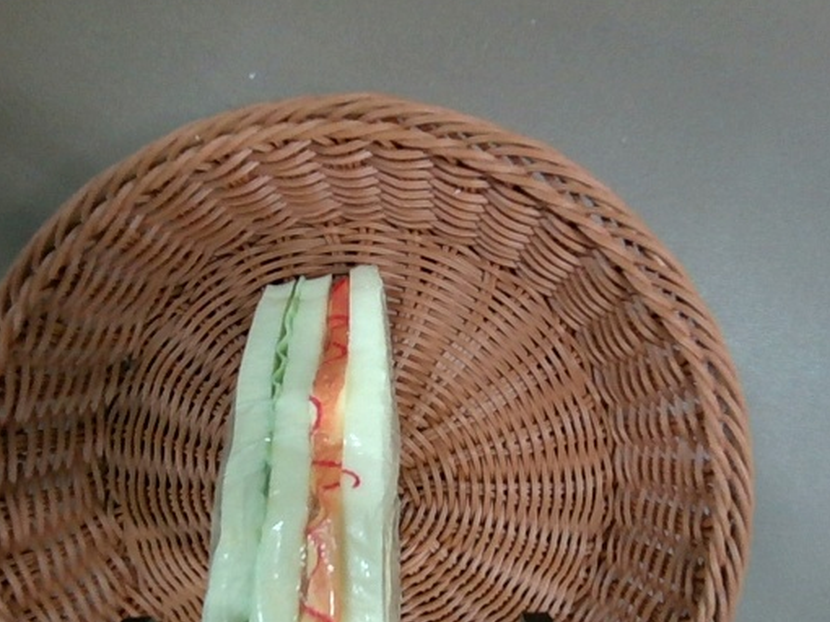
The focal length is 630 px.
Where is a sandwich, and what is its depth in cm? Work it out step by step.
Pixel: (306, 518)
Edge pixels: (216, 500), (397, 520)
Span in the image = sqrt((397 - 216)^2 + (520 - 500)^2) = 182 px
True span ≈ 5.4 cm
Depth = focal length * true span / span in the image = 630 * 5.4 / 182 = 18.7 cm
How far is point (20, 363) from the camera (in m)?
0.23
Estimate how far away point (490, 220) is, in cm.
23.2
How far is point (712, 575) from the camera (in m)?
0.23
